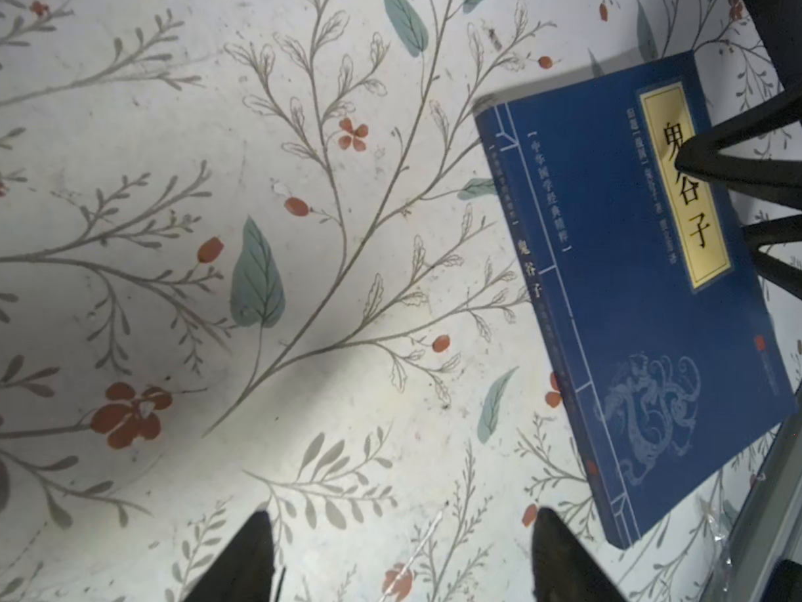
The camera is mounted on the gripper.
If this picture were projected onto a translucent screen, which side would the blue book be on for someone watching from behind it: left or right?
Answer: left
The blue book would end up on which side, right or left, if the picture were turned through 360°?
Answer: right
